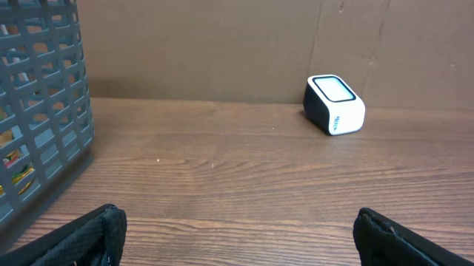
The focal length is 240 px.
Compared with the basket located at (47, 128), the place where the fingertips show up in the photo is lower.
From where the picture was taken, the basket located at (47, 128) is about 27.1 centimetres away.
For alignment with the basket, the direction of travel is left.
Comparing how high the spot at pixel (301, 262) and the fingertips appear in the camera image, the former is lower.
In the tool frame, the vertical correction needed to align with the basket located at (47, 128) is 4.2 centimetres down.
